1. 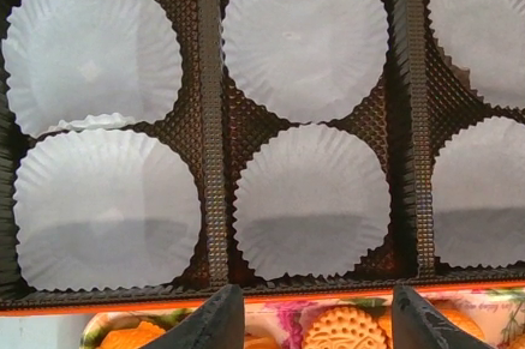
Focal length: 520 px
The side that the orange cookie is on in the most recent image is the right.
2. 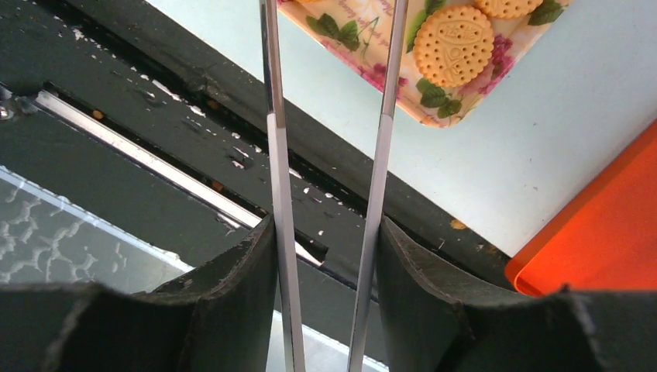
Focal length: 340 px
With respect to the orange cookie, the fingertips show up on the left side of the frame.
